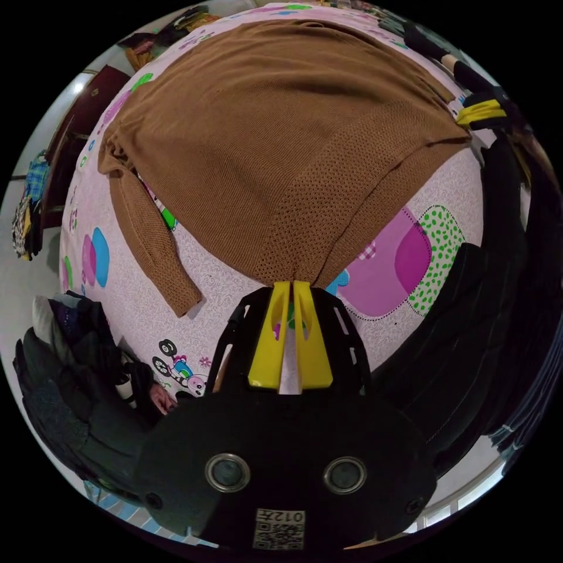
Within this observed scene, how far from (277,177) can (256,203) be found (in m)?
0.04

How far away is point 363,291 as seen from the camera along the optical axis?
0.628ft

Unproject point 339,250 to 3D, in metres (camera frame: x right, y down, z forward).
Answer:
(0.058, -0.038, 0.170)

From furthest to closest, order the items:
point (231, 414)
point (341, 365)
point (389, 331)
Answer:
1. point (389, 331)
2. point (341, 365)
3. point (231, 414)

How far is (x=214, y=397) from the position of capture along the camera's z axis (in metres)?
0.05

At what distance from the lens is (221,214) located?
17.4 centimetres

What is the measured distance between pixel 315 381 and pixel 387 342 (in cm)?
20.1

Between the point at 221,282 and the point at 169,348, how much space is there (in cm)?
19.3

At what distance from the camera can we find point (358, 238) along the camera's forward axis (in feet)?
0.55

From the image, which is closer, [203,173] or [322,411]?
[322,411]

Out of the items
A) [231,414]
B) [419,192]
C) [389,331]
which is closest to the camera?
[231,414]

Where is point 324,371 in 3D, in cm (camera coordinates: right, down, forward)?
(1.7, 3.8, 6.6)

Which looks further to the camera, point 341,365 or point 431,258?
point 431,258

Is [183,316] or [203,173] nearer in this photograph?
[203,173]

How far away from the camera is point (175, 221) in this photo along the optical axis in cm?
19.7

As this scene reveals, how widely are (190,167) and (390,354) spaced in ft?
1.26

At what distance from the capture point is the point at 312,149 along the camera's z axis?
5.90 inches

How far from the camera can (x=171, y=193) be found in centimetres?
17.0

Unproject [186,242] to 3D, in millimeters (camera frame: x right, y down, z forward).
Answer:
(-136, -60, 202)

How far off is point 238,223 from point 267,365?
15.7 centimetres

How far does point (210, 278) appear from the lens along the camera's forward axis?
21.1 centimetres

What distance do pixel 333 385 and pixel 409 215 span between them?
208mm

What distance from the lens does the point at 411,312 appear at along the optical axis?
189mm
